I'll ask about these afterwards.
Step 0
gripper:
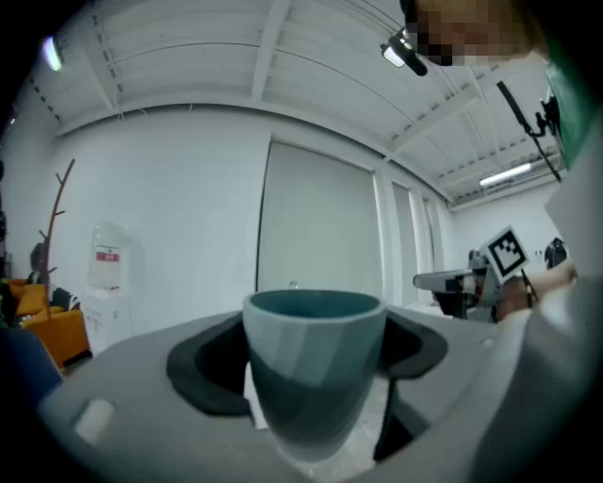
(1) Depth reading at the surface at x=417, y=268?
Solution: 2.20 meters
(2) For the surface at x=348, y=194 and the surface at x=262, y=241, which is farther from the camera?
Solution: The surface at x=348, y=194
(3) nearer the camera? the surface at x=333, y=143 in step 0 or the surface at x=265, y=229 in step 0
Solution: The surface at x=265, y=229 in step 0
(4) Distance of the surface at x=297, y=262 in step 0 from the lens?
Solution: 1.40 meters
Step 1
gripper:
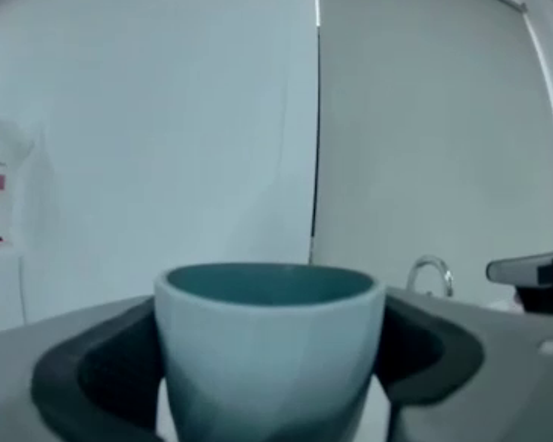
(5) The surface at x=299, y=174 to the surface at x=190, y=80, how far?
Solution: 0.47 meters
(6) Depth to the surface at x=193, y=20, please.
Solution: 0.60 meters
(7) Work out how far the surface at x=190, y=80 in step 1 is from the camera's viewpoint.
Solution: 0.62 meters
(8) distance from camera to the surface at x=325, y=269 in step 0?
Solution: 1.50 meters
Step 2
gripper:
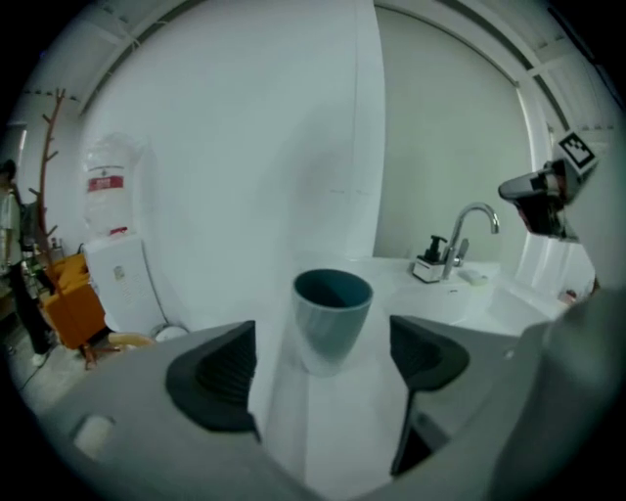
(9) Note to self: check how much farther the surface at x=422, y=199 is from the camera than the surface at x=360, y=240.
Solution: 0.07 meters
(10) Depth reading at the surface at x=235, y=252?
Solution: 0.49 meters
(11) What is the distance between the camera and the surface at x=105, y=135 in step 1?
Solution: 0.62 meters
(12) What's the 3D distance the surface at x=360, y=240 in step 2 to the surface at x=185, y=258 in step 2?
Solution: 0.71 meters
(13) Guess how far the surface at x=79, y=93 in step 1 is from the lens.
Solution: 0.61 meters
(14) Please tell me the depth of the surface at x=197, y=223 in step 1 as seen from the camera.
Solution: 0.64 meters
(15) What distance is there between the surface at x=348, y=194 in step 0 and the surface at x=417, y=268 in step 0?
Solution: 1.93 meters
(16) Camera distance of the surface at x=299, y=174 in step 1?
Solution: 0.64 meters
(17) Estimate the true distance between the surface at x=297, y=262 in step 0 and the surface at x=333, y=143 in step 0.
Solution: 1.59 meters
